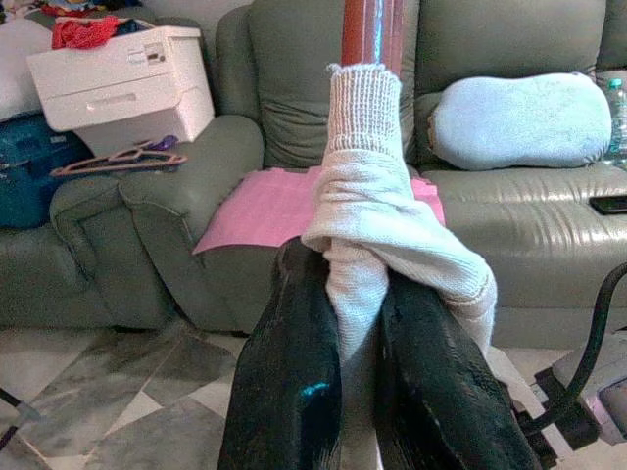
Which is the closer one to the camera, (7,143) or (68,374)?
(7,143)

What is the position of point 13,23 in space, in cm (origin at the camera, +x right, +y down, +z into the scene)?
(-89.7, -62.4, 116.6)

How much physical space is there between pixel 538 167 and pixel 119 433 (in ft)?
4.255

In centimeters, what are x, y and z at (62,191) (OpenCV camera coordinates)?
(-64.0, -10.7, 98.7)

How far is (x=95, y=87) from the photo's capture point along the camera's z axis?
964 millimetres

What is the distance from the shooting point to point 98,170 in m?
0.997

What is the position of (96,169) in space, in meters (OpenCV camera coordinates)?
(-0.557, -0.162, 0.995)

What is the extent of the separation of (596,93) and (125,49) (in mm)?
1229

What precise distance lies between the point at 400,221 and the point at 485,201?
38.53 inches

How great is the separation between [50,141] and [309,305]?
1211 millimetres

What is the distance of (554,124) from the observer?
3.457ft

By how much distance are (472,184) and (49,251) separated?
1130mm

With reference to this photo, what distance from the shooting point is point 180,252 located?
40.50 inches

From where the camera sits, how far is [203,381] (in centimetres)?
108.0

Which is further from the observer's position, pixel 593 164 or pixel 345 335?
pixel 593 164

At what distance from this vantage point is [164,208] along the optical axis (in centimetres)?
95.8

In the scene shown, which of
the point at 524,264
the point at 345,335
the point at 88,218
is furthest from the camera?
the point at 88,218

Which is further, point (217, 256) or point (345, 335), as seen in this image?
point (217, 256)

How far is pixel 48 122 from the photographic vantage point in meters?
0.982

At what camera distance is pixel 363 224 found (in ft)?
0.231

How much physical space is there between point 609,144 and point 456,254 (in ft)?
4.250

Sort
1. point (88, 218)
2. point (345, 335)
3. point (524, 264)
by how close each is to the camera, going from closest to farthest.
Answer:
point (345, 335), point (524, 264), point (88, 218)

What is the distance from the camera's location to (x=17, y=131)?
3.212 ft
